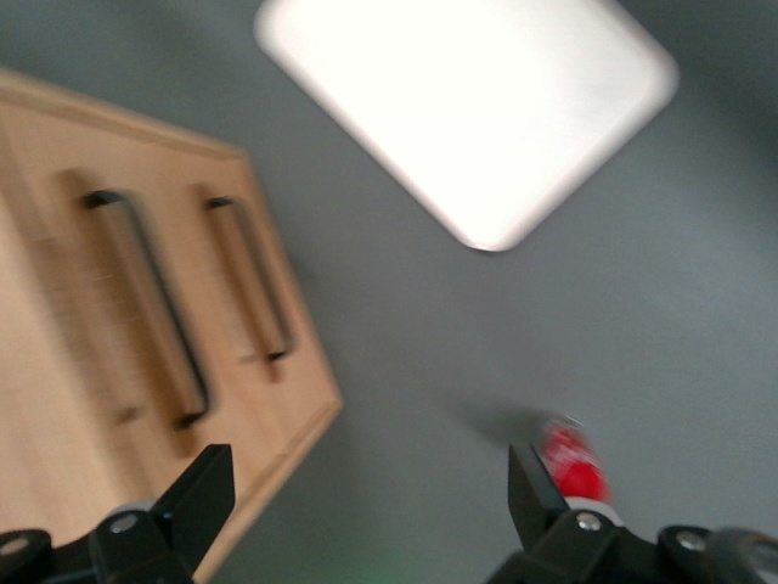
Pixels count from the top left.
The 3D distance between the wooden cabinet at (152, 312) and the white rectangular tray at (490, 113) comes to 16 inches.
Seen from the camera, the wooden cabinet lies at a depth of 13 inches.
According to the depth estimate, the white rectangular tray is 20 inches from the camera.
